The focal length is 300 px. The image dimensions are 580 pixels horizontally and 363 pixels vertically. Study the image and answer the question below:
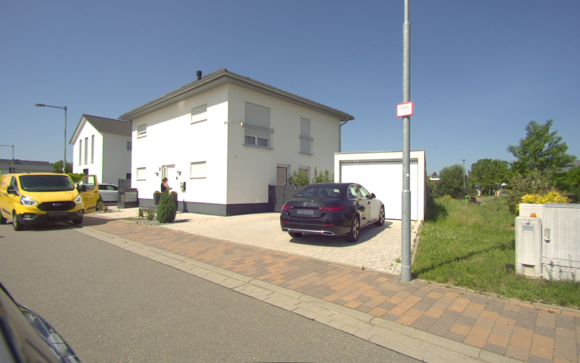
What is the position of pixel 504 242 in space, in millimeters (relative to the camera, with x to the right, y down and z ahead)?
(5095, 1406, 7002)

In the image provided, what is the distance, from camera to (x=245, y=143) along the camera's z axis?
1393 centimetres

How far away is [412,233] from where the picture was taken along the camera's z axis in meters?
8.15

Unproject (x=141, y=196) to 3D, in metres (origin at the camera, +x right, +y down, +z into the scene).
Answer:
(-9.03, 0.98, 18.88)

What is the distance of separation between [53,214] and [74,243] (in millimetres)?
3484

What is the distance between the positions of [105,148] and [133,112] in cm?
781

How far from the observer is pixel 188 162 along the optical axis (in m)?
15.0

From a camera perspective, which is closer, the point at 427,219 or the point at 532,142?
the point at 427,219

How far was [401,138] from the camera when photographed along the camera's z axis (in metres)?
4.40

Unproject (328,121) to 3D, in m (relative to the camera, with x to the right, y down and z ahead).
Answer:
(2.68, -3.53, 18.58)

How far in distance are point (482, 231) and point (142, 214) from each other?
12858 millimetres

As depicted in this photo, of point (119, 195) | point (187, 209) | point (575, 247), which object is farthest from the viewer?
point (119, 195)

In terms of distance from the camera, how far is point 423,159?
10.6 meters

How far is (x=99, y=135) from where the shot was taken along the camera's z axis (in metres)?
24.3

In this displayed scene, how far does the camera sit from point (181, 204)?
50.4ft

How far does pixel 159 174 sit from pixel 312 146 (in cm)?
898

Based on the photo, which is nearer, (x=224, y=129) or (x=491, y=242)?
(x=491, y=242)

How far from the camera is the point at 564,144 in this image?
12.4 m

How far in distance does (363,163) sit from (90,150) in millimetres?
24423

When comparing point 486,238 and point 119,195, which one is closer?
point 486,238

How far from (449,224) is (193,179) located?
11141 mm

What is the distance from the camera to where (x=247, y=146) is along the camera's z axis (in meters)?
13.9

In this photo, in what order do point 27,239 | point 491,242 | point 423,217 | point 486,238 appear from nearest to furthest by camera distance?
point 491,242, point 486,238, point 27,239, point 423,217
